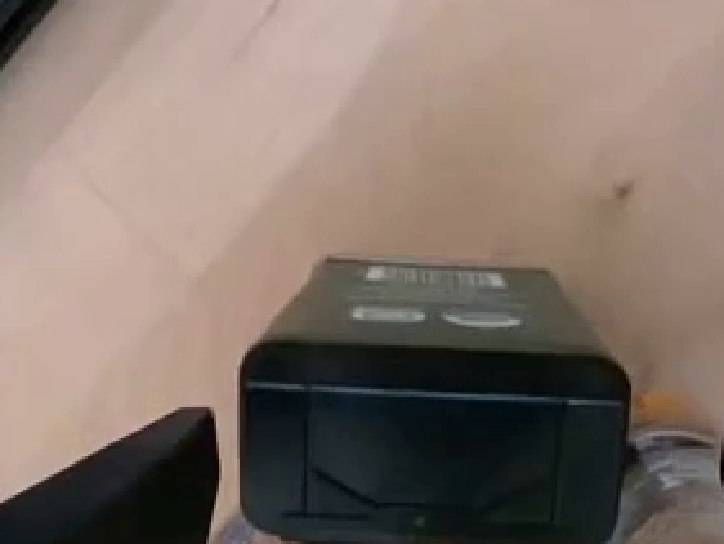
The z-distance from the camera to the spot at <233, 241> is 0.197 m.
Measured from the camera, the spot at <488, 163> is 0.190 m away.
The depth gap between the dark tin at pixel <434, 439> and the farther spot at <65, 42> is 0.078 m.
